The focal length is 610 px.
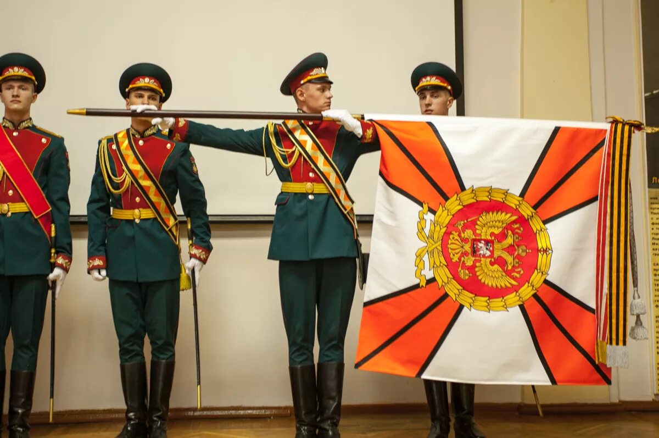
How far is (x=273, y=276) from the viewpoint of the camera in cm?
325

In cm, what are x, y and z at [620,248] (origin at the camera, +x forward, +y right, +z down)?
(237, 113, 11)

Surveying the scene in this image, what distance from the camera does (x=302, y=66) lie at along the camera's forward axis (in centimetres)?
249

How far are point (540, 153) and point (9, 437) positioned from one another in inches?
96.1

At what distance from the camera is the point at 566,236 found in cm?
241

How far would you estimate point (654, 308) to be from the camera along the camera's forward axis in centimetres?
338

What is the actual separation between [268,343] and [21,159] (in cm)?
149

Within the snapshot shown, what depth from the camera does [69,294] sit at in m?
3.15

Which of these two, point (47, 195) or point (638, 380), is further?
point (638, 380)

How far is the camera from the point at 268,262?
3.26 metres

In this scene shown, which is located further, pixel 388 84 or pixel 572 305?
pixel 388 84

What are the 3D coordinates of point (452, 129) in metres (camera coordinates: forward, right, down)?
(2.47, 0.50, -0.36)

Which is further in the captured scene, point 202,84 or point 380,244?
point 202,84

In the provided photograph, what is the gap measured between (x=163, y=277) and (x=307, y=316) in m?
0.62

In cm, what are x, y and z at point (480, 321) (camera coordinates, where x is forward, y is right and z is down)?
(235, 58, 40)

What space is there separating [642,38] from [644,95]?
333mm

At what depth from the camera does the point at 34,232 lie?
2.51 metres

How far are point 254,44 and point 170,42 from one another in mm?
445

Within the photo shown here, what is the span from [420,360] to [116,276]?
1.26 m

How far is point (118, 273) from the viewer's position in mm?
2488

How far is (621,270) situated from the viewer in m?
2.35
